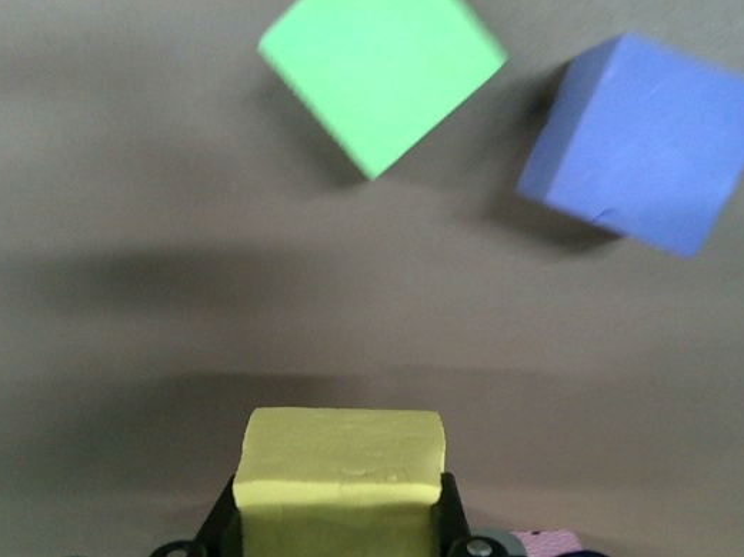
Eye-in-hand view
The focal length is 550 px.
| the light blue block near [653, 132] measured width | 3 inches |
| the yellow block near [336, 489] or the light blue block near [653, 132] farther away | the light blue block |
